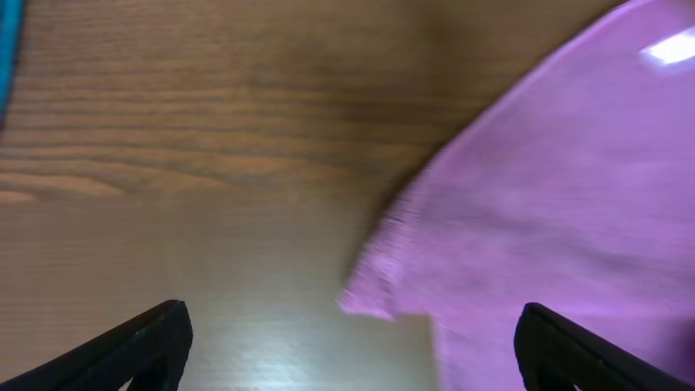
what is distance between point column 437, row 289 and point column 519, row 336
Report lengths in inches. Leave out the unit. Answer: 5.6
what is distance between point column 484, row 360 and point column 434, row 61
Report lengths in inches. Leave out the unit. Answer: 8.0
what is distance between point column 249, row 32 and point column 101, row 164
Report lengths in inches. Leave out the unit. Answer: 5.4
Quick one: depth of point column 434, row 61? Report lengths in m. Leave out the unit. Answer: 0.245
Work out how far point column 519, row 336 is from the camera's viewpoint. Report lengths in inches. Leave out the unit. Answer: 3.7
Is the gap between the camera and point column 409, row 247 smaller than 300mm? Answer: Yes.
